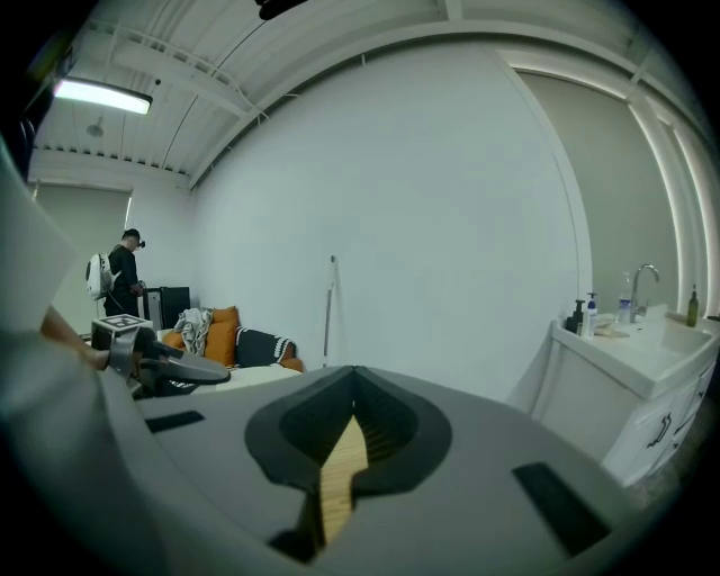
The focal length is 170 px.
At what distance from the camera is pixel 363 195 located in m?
0.753

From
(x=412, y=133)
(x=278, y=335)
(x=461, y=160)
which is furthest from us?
(x=278, y=335)

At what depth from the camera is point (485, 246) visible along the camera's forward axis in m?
0.561

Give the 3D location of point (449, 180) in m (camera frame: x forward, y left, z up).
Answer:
(0.595, -0.370, 0.442)

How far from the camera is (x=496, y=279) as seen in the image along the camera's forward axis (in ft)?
1.808

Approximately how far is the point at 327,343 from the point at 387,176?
89.0 centimetres

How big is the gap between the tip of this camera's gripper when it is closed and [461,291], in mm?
646

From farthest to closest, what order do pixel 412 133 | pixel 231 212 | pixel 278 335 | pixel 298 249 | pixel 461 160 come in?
pixel 231 212
pixel 278 335
pixel 298 249
pixel 412 133
pixel 461 160

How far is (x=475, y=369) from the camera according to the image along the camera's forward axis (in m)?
0.592

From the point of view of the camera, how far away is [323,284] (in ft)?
2.856

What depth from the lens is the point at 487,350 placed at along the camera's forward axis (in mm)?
571

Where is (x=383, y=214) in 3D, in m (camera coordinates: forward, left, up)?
(0.723, -0.101, 0.324)

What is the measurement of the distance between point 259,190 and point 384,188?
3.261ft

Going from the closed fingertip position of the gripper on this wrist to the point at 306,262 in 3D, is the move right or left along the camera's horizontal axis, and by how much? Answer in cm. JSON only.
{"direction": "left", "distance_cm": 29.0}

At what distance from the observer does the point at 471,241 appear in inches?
22.92

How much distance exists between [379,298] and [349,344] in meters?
0.287

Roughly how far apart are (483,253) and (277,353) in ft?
3.855

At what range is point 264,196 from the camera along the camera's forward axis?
41.55 inches

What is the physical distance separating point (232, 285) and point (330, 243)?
42.27 inches

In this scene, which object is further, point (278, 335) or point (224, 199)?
point (224, 199)

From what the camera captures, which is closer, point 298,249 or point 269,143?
point 298,249

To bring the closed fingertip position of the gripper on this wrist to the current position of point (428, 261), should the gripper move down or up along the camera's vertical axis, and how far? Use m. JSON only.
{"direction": "up", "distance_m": 0.155}

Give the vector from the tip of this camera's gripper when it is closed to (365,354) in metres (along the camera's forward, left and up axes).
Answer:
(0.688, -0.029, -0.280)

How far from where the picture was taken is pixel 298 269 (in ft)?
3.072

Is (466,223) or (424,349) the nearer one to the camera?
(466,223)

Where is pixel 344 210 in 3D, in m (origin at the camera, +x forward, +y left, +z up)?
(0.799, 0.077, 0.375)

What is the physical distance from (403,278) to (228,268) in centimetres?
148.2
